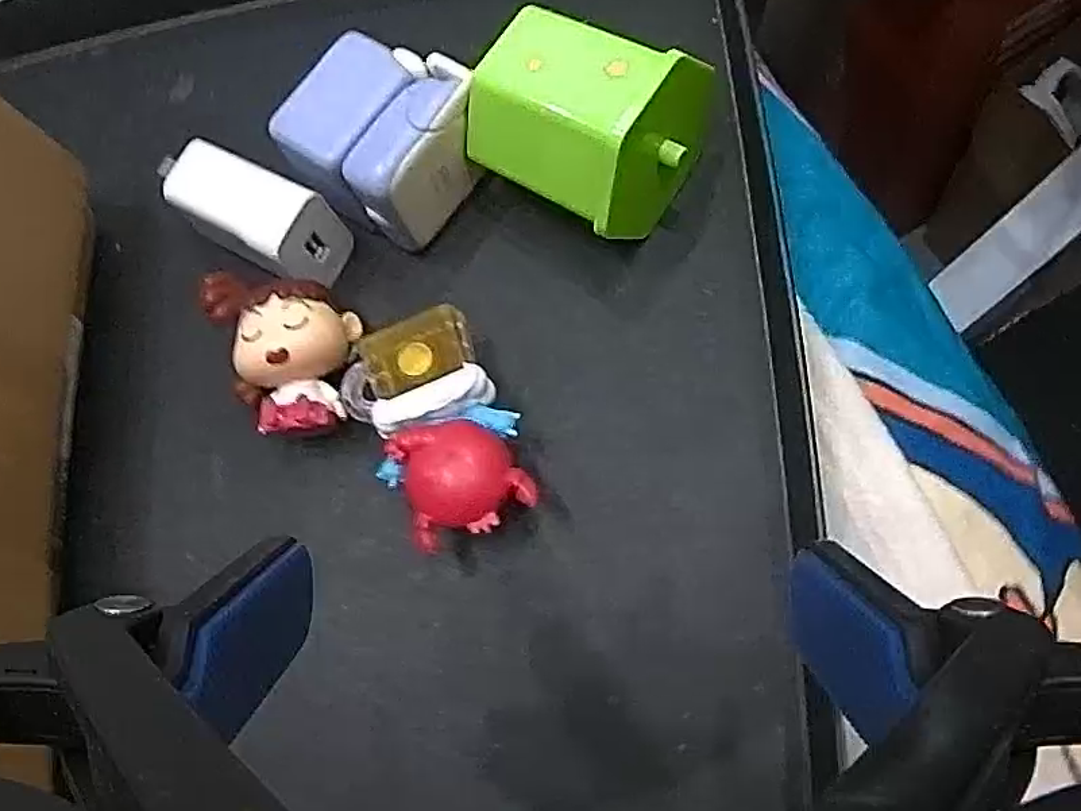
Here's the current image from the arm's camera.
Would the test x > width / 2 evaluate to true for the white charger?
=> no
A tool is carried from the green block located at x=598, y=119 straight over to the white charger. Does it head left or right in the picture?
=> left
